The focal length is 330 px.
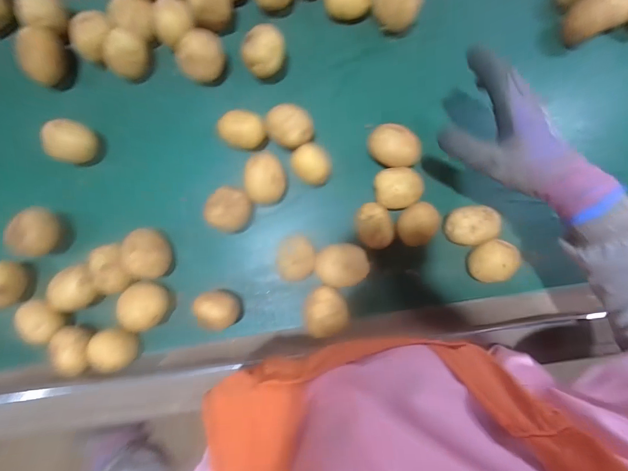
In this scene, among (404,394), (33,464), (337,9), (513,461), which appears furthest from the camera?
(33,464)

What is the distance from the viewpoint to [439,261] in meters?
0.412

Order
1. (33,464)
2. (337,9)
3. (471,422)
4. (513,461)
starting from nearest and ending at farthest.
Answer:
(513,461)
(471,422)
(337,9)
(33,464)

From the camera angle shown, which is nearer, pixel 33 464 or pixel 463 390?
pixel 463 390

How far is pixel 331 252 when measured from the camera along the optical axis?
380 mm

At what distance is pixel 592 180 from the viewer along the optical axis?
0.951 ft

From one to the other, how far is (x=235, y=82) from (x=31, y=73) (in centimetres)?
24.4

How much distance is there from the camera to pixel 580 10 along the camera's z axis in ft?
1.322

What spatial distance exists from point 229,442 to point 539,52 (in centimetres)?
56.2

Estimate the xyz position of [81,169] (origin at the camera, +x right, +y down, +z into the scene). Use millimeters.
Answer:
(-318, -90, 447)

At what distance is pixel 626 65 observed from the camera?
42.8 cm

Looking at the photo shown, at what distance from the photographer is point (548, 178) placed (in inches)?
11.78

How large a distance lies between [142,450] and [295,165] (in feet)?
1.322

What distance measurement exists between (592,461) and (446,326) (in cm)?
24.1

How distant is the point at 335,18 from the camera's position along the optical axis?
430mm

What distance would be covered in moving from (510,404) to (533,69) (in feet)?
1.417

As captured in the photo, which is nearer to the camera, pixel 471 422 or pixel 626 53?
pixel 471 422

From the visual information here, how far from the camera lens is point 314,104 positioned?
44.5 centimetres

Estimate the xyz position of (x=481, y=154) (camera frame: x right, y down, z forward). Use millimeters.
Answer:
(162, -79, 316)

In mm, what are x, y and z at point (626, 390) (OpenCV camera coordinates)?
(204, 101, 213)

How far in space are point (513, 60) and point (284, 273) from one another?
410 millimetres

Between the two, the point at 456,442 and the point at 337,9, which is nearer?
the point at 456,442

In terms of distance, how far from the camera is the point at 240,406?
0.760ft
